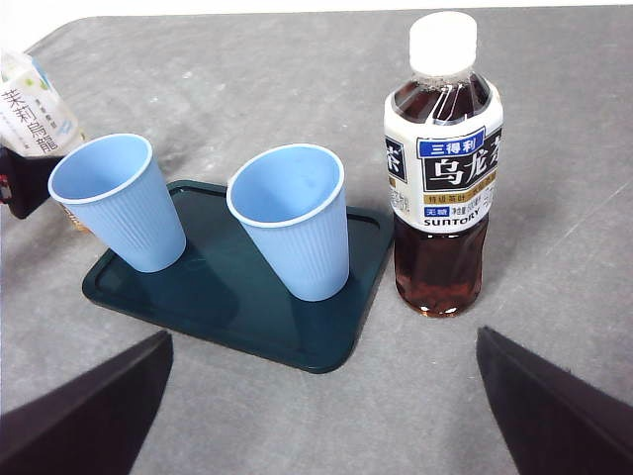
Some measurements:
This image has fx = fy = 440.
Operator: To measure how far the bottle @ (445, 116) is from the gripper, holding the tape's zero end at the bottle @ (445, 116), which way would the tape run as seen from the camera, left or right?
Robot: left
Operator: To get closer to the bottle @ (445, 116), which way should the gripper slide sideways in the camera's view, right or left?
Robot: right
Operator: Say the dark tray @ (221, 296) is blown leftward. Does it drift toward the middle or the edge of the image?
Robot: the edge
